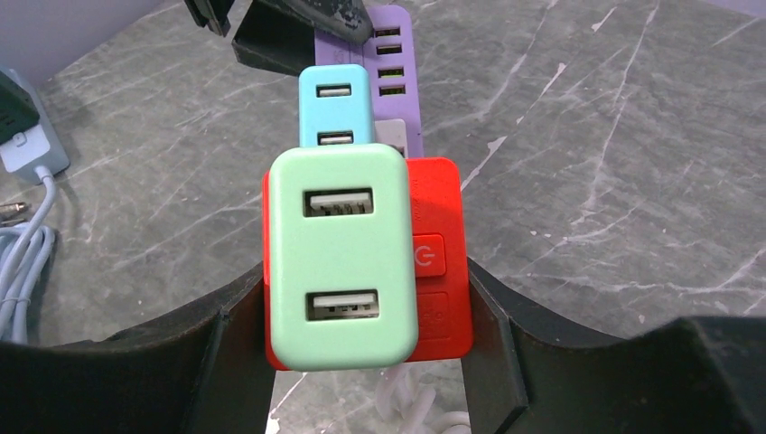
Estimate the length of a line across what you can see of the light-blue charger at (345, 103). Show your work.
Actual size ~ 2.5 cm
Edges: (299, 107), (371, 102)
Apparent size = sqrt((371 - 299)**2 + (107 - 102)**2) = 72 px
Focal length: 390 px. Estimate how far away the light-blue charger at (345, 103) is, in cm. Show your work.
Distance = focal length * actual size / apparent size = 390 * 2.5 / 72 = 13.5 cm
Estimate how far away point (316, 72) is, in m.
0.141
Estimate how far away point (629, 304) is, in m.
0.277
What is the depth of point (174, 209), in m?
0.365
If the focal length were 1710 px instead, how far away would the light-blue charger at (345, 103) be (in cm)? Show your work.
Distance = focal length * actual size / apparent size = 1710 * 2.5 / 72 = 59.4 cm
